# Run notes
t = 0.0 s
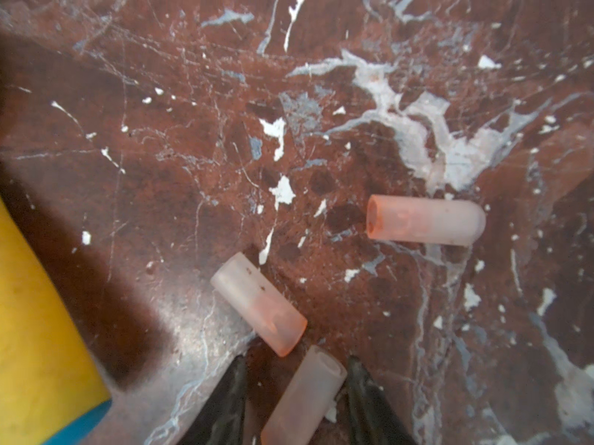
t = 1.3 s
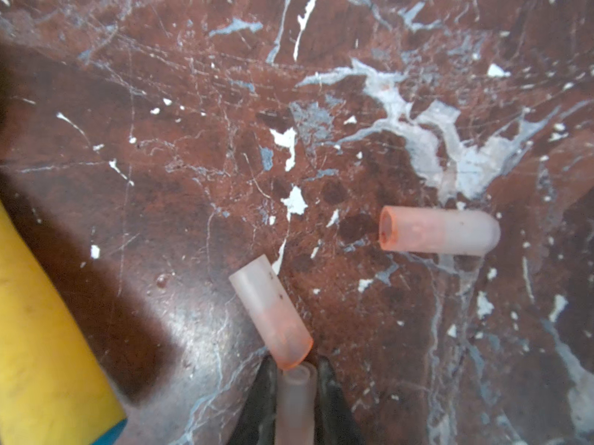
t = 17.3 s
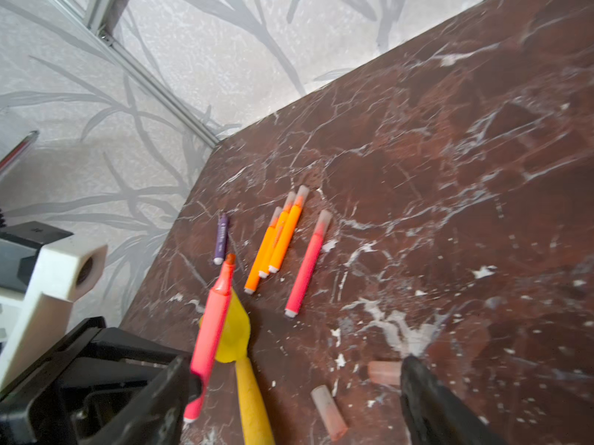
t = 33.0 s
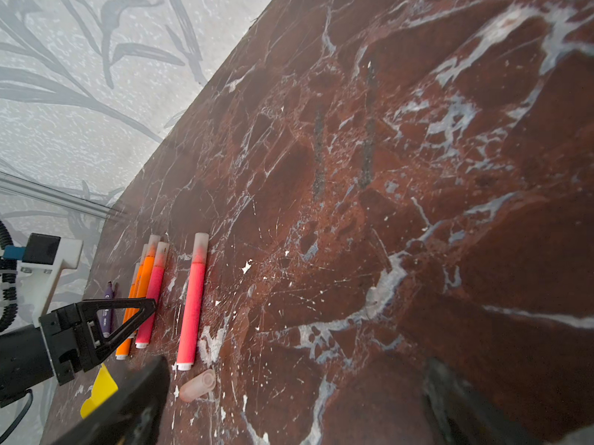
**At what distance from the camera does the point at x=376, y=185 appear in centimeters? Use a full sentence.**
The distance from the camera to the point at x=376, y=185 is 16.9 cm.

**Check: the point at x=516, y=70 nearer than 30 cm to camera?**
yes

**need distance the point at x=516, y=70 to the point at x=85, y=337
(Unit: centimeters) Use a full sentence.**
The actual distance between the point at x=516, y=70 and the point at x=85, y=337 is close to 40.5 cm.

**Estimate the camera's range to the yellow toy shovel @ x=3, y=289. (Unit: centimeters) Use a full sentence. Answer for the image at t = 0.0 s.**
The yellow toy shovel @ x=3, y=289 lies at roughly 7.7 cm from the camera.

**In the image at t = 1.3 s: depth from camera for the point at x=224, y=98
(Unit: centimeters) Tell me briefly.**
The point at x=224, y=98 sits 10.3 cm from the camera.

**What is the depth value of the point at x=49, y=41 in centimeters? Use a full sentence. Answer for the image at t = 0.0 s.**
Along the camera's viewing axis, the point at x=49, y=41 is 10.6 cm out.

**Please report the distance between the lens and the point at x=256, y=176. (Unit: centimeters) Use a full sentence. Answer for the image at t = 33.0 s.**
The point at x=256, y=176 lies at roughly 27.1 cm from the camera.

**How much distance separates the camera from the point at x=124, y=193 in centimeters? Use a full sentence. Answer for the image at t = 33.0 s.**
The z-distance from the camera to the point at x=124, y=193 is 69.7 cm.

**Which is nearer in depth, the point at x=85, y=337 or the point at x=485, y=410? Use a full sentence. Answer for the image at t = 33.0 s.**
Comparing the point at x=85, y=337 with the point at x=485, y=410, the nearer to the camera is the point at x=485, y=410.

